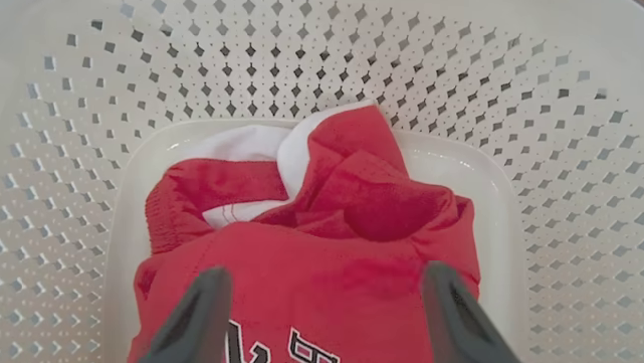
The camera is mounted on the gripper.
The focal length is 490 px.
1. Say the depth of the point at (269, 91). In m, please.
Approximately 0.303 meters
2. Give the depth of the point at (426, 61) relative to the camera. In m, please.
Approximately 0.268 meters
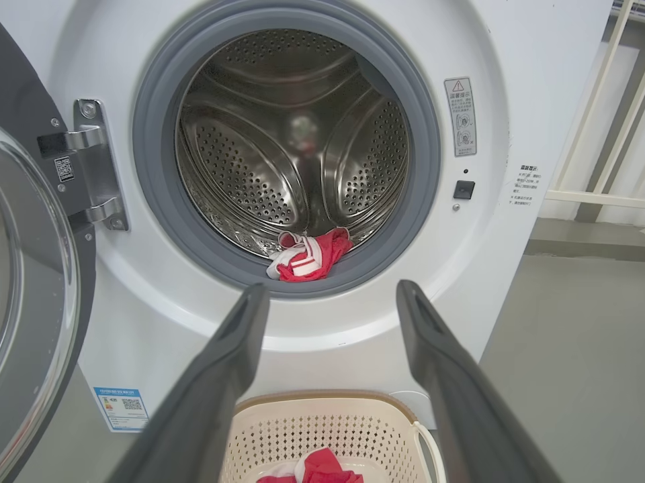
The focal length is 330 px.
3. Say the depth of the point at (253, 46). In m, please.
Approximately 0.635 meters
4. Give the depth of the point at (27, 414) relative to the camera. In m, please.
Approximately 0.216 meters
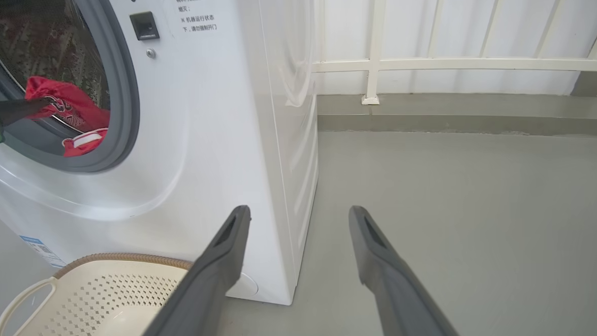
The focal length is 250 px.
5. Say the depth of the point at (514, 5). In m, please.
Approximately 0.923 meters
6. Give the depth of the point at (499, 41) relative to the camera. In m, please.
Approximately 0.990 meters
